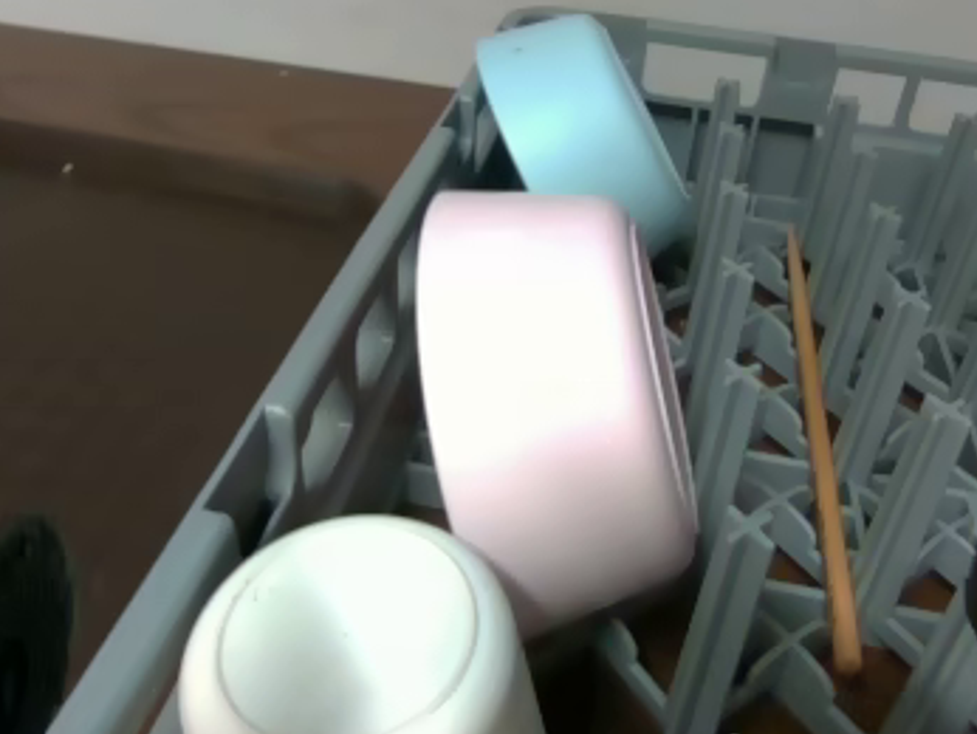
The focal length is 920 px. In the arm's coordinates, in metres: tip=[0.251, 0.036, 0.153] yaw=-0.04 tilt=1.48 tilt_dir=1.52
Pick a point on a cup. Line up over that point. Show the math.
Cup: at (360, 647)
Going straight down, the gripper lands: below the picture
Error right in the picture: about -0.021 m
Error up in the picture: about 0.032 m
Picture right, in the arm's axes = (cos(yaw), sin(yaw)) = (cos(-0.04), sin(-0.04)) = (0.999, -0.040)
Picture up, in the arm's axes = (-sin(yaw), cos(yaw)) = (0.040, 0.999)
Move = error right * picture right + error up * picture up = -0.021 * (0.999, -0.040) + 0.032 * (0.040, 0.999) = (-0.020, 0.033) m
Target = tip + move = (0.251, 0.036) + (-0.020, 0.033) = (0.231, 0.069) m
Distance to move = sqrt((-0.020)^2 + 0.033^2) = 0.039 m
Lined up to begin with (within 0.02 m)? 0.039 >= 0.02, so no
